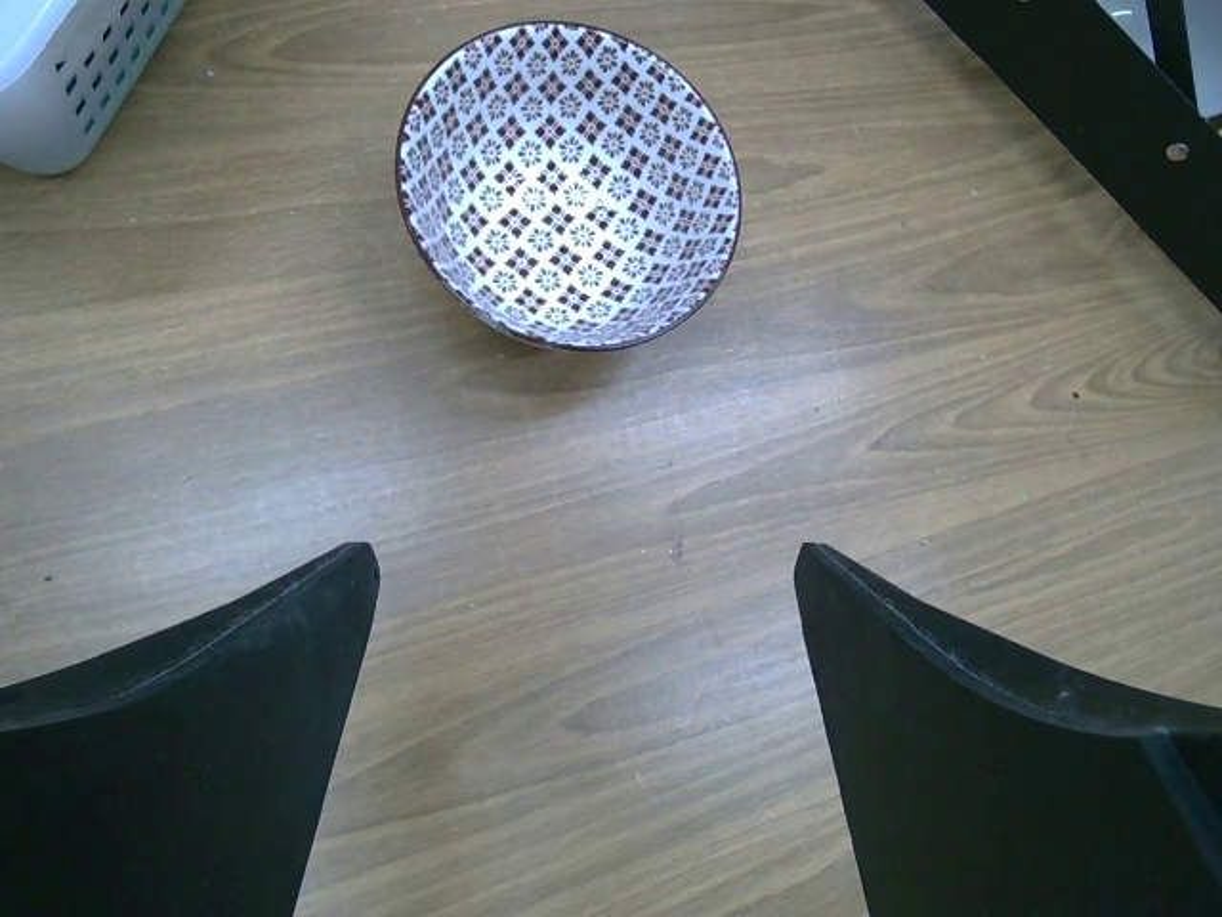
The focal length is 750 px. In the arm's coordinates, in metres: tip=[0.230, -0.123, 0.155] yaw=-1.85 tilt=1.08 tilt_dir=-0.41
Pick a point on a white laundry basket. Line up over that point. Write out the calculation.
White laundry basket: pixel (73, 56)
Going straight down, the gripper lands at: (511, 585)
Offset right in the image: about -0.139 m
Offset up in the image: about 0.150 m
Image right, in the arm's axes = (cos(yaw), sin(yaw)) = (cos(-1.85), sin(-1.85)) = (-0.276, -0.961)
Image up, in the arm's axes = (-sin(yaw), cos(yaw)) = (0.961, -0.276)
Move = offset right * image right + offset up * image up = -0.139 * (-0.276, -0.961) + 0.150 * (0.961, -0.276) = (0.183, 0.092) m
Goal = tip + move = (0.230, -0.123) + (0.183, 0.092) = (0.413, -0.031) m
Length of the move = sqrt(0.183^2 + 0.092^2) = 0.205 m
Lined up before the move (within 0.02 m)? 0.205 >= 0.02, so no
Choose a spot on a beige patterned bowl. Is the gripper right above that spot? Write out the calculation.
Beige patterned bowl: pixel (569, 201)
Going straight down, the gripper lands at: (511, 585)
Offset right in the image: about 0.017 m
Offset up in the image: about 0.151 m
Image right, in the arm's axes = (cos(yaw), sin(yaw)) = (cos(-1.85), sin(-1.85)) = (-0.276, -0.961)
Image up, in the arm's axes = (-sin(yaw), cos(yaw)) = (0.961, -0.276)
Move = offset right * image right + offset up * image up = 0.017 * (-0.276, -0.961) + 0.151 * (0.961, -0.276) = (0.140, -0.058) m
Goal = tip + move = (0.230, -0.123) + (0.140, -0.058) = (0.370, -0.181) m
Length of the move = sqrt(0.140^2 + (-0.058)^2) = 0.152 m
Lined up (within 0.02 m)? 0.152 >= 0.02, so no
